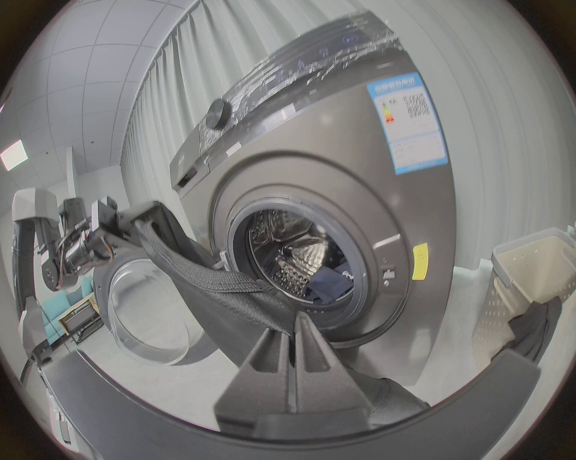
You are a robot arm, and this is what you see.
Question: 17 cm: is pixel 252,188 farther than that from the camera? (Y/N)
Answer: Y

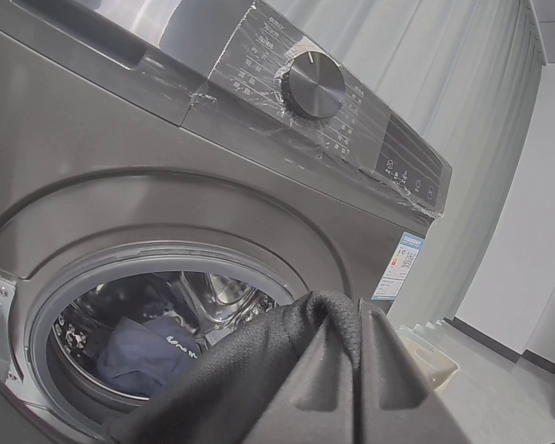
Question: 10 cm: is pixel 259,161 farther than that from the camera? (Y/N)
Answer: Y

